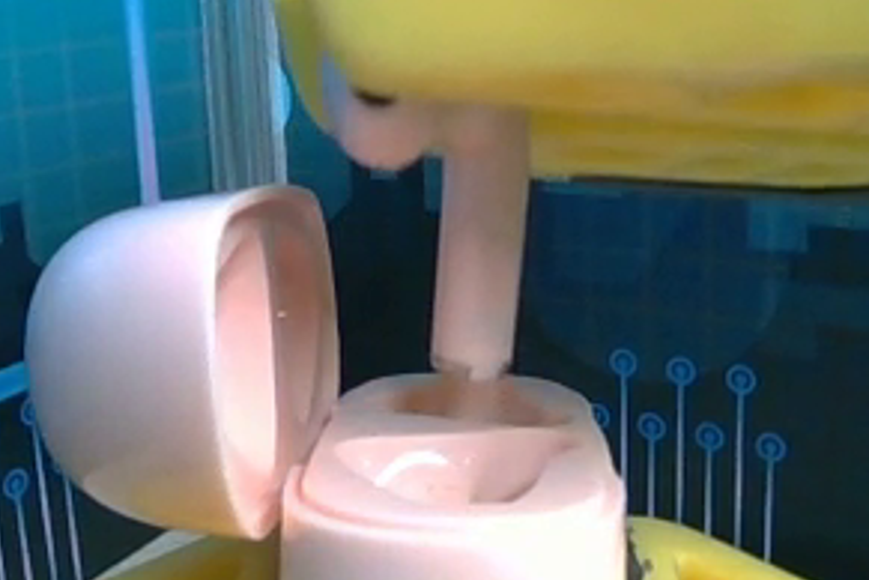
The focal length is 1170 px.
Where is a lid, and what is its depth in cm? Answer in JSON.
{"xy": [180, 342], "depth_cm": 6.9}
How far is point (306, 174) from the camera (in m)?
0.814
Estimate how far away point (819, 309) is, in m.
0.653
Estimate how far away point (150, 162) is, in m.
0.763
